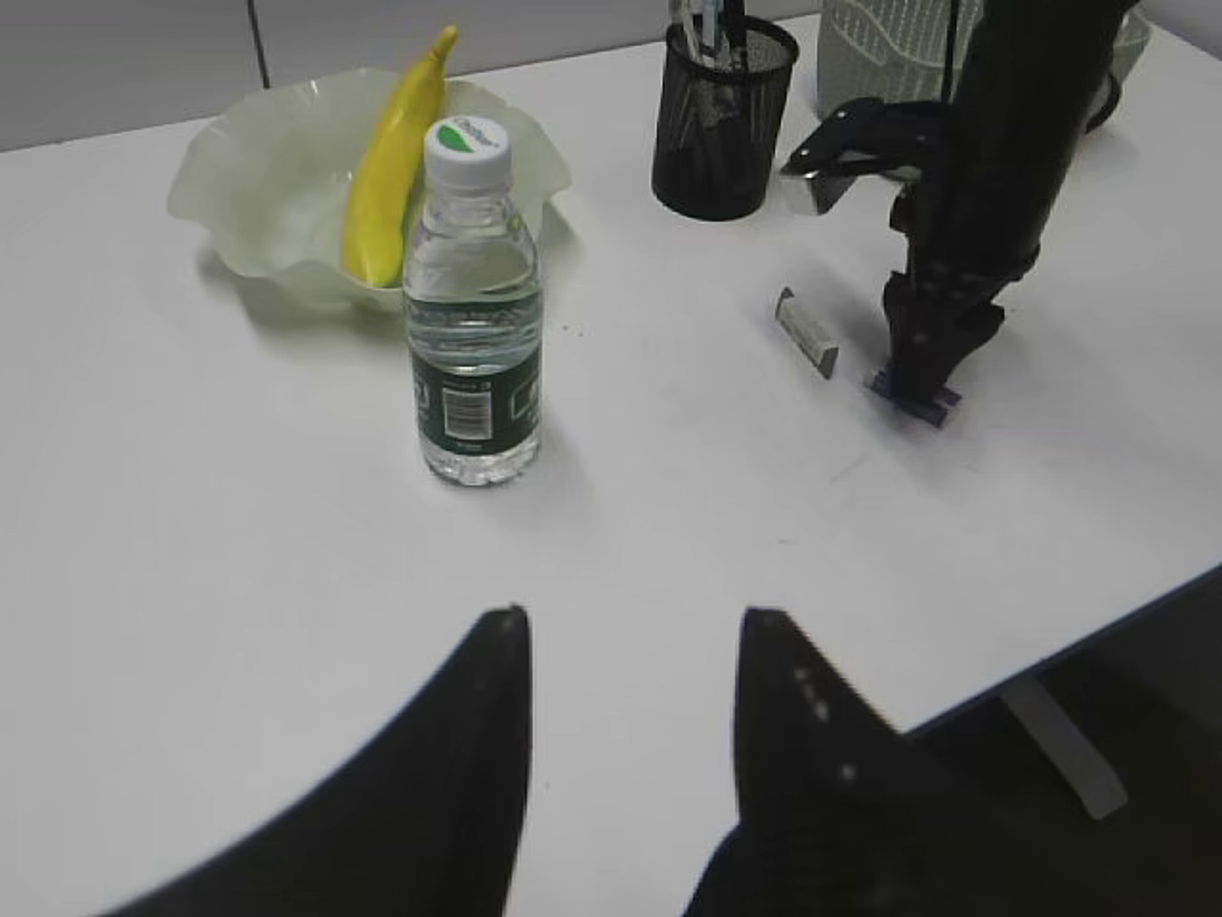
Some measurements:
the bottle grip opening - 5.6 cm
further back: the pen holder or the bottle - The pen holder
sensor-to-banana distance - 55.3 cm
